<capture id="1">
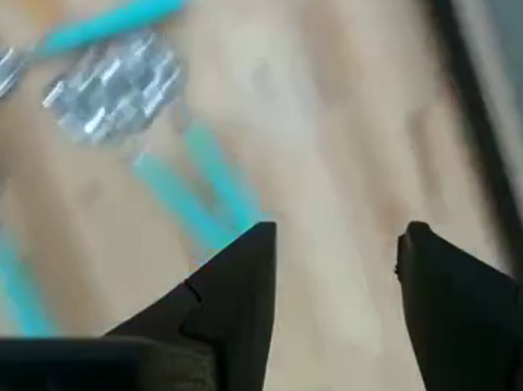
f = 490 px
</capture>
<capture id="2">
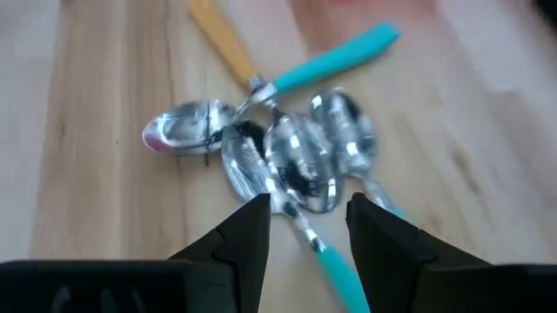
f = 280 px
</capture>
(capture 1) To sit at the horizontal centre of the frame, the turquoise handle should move right.
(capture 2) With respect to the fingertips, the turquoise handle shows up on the right side of the frame.
